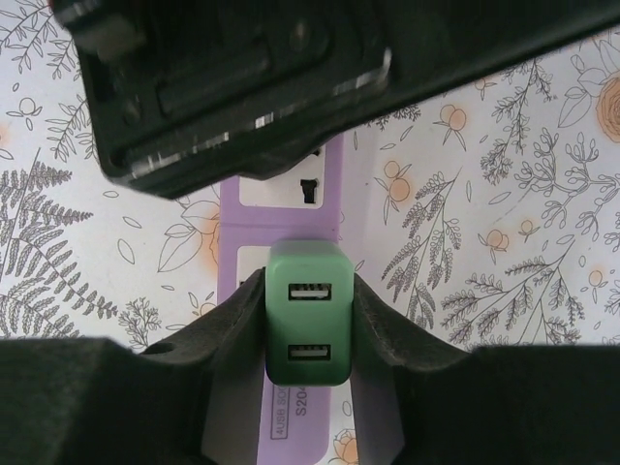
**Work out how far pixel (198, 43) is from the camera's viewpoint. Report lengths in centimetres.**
Close to 6.1 cm.

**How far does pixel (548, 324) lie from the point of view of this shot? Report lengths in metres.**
0.214 m from the camera.

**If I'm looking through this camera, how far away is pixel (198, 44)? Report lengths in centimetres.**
The camera is 6.1 cm from pixel (198, 44).

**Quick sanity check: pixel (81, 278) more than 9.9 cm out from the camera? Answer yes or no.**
yes

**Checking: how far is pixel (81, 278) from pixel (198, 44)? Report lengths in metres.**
Approximately 0.148 m.

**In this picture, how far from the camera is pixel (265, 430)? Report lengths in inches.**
Estimated at 6.2 in.

